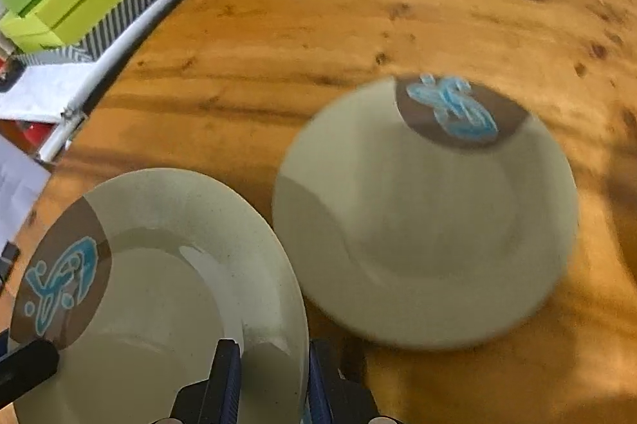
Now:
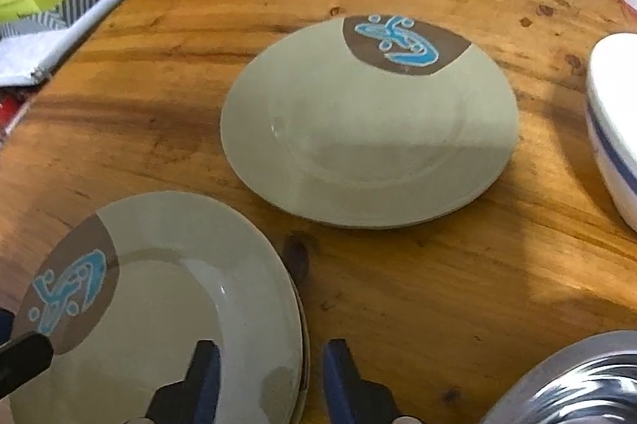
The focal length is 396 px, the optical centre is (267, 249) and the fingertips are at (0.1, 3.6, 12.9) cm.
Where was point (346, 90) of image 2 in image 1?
[402, 171]
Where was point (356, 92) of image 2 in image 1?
[415, 176]
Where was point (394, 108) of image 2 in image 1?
[453, 195]
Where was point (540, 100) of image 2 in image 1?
[597, 174]
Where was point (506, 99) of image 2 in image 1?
[565, 188]
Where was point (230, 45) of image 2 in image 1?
[273, 100]
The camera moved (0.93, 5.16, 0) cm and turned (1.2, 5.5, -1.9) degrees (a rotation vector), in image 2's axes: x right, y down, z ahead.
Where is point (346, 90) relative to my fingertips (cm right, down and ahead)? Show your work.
In image 1: (402, 171)
Lens distortion: too large to triangulate
Depth by eye ≈ 19.7 cm
Right of the camera ≈ 4.2 cm
Down from the camera ≈ -8.5 cm
From the fingertips = (right, down, depth) - fingertips = (4.2, -8.5, 19.7) - (0.1, 3.6, 12.9) = (4.1, -12.1, 6.8) cm
Would closing now pinch that exact spot? no
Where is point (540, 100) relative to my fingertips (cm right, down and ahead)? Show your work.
In image 1: (597, 174)
Lens distortion: too large to triangulate
Depth by eye ≈ 17.0 cm
Right of the camera ≈ 15.1 cm
Down from the camera ≈ -8.3 cm
From the fingertips = (right, down, depth) - fingertips = (15.1, -8.3, 17.0) - (0.1, 3.6, 12.9) = (15.0, -11.9, 4.1) cm
Would closing now pinch that exact spot? no
